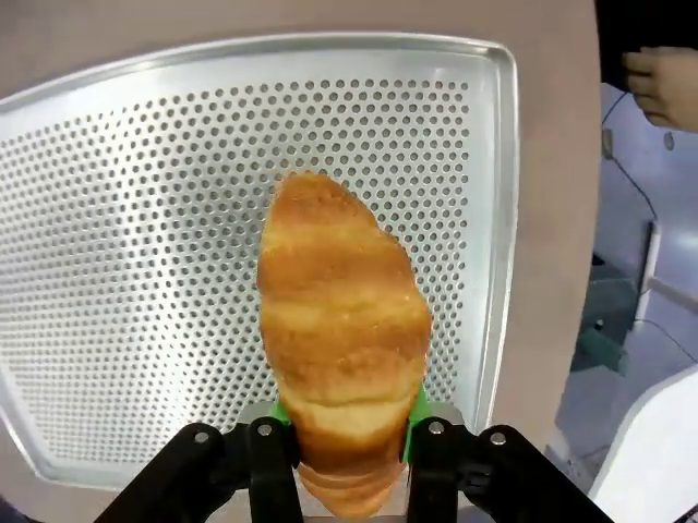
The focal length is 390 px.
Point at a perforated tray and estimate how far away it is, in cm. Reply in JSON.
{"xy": [142, 163], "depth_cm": 19.4}
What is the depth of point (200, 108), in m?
0.192
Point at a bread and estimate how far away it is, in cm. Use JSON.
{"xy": [345, 320], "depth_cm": 10.0}
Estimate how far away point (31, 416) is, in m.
0.233
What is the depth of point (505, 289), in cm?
24.5
